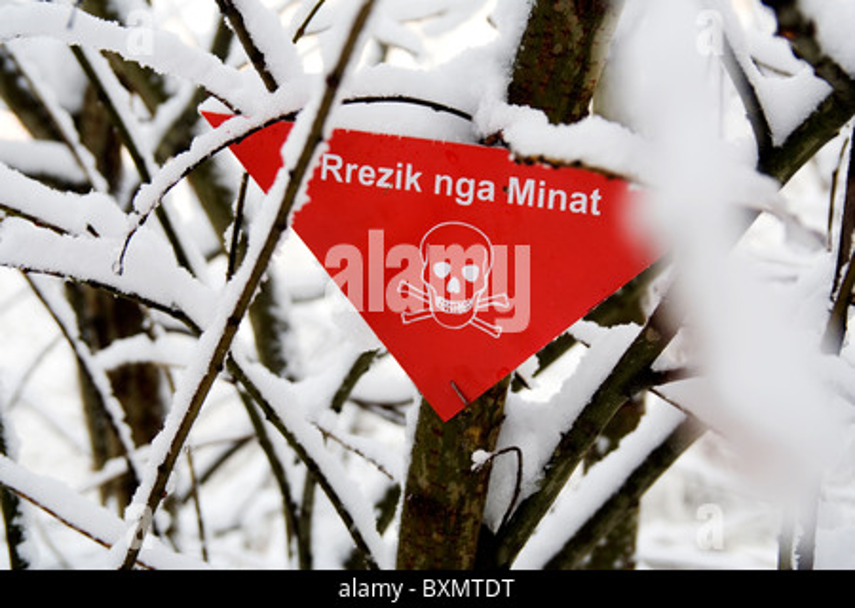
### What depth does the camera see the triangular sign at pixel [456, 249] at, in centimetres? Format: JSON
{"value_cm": 51.0}

